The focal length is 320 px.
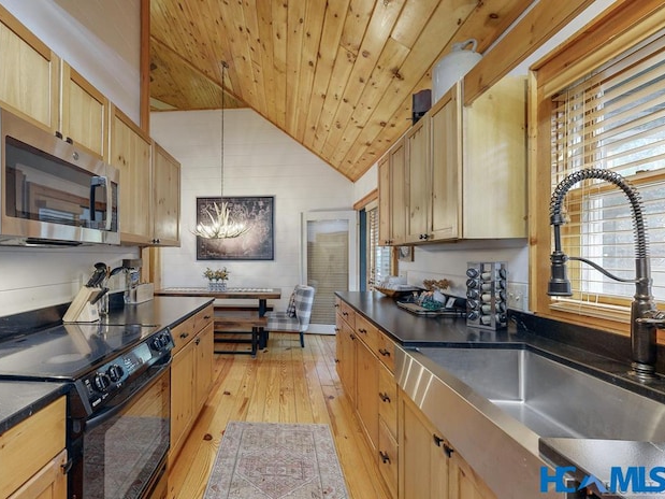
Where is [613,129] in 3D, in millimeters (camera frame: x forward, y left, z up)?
(1211, -1053, 448)

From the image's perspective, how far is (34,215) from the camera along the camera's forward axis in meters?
1.17

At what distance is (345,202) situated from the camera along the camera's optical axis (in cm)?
526

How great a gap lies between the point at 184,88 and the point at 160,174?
3.12 meters

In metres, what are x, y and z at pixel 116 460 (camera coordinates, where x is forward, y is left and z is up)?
(1.21, 0.82, -0.80)

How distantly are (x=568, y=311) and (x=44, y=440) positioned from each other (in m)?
1.89

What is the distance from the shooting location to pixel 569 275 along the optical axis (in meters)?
1.43

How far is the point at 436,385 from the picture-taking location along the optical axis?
109 cm

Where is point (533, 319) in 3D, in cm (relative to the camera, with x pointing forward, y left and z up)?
(156, -97, -34)

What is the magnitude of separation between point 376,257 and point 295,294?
1.23 metres

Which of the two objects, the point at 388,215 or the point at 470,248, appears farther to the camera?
the point at 388,215

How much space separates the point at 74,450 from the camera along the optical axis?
99 cm

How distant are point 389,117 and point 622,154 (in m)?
2.05

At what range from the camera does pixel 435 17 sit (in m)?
1.83

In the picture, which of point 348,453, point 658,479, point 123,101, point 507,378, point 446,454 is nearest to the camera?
point 658,479

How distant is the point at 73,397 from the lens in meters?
0.98

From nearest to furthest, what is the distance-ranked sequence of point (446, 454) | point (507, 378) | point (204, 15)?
point (446, 454)
point (507, 378)
point (204, 15)

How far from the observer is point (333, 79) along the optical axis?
2895mm

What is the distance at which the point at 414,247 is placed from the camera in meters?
3.24

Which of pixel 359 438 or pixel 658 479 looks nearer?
pixel 658 479

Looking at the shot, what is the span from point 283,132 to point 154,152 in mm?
2990

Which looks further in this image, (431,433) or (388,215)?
(388,215)

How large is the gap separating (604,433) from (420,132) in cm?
175
